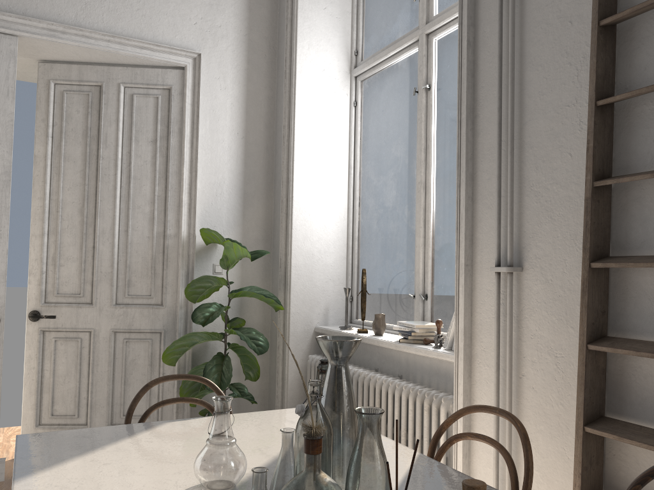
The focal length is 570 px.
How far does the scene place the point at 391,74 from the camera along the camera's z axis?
3.94 metres

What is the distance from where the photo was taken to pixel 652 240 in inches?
67.5

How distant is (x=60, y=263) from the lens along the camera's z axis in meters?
4.04

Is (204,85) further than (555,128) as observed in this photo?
Yes

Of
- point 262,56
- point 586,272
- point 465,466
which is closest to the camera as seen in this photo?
point 586,272

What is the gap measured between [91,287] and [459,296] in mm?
2762

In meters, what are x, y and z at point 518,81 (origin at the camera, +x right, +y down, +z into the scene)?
(0.75, -0.66, 2.22)

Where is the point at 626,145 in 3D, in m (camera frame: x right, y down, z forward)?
(0.95, -0.33, 1.80)

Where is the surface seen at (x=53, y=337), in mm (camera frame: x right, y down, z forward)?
(-1937, 623, 4009)

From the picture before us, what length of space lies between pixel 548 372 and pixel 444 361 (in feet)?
3.12

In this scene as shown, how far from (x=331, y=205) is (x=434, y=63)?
4.17 feet

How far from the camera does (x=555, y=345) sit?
6.60 feet

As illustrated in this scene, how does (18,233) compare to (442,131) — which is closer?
(442,131)

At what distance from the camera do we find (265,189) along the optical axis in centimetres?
440

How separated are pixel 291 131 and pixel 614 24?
2.60 metres

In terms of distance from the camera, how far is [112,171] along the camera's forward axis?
4072 millimetres

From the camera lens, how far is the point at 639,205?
1.75 meters

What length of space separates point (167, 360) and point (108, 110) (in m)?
1.85

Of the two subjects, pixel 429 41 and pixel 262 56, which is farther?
pixel 262 56

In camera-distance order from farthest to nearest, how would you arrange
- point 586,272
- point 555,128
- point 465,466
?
1. point 465,466
2. point 555,128
3. point 586,272

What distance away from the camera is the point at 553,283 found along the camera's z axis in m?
2.03

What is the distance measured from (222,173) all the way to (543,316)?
2.81 metres

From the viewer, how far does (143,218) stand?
410 centimetres
